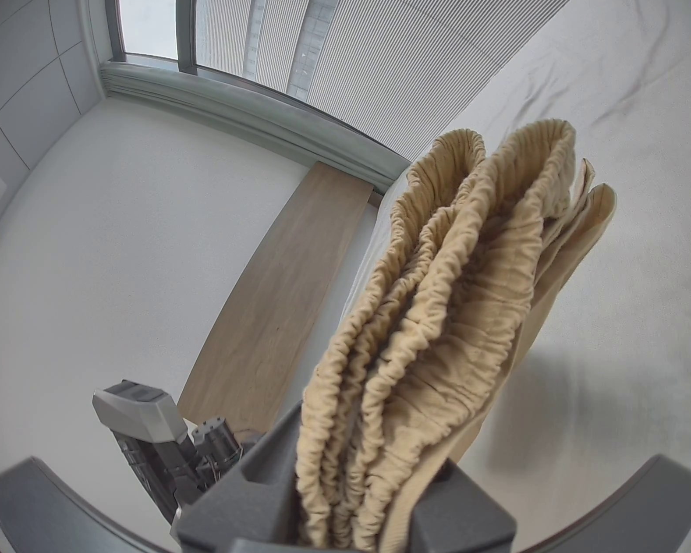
Prompt: please estimate depth for the spot at pixel (192, 275)
Response: Approx. 928 mm

Prompt: What depth would a depth sensor at the camera report for the spot at pixel (504, 123)?
Response: Approx. 429 mm

Prompt: So how far away from us is the spot at pixel (164, 117) in this picture?
Response: Approx. 1094 mm

Prompt: Who's closer to the camera, the spot at pixel (289, 212) or the spot at pixel (299, 315)?
Response: The spot at pixel (299, 315)

Prompt: Work out how far the spot at pixel (276, 266) is from the camera's viewpoint.
Response: Approx. 1024 mm

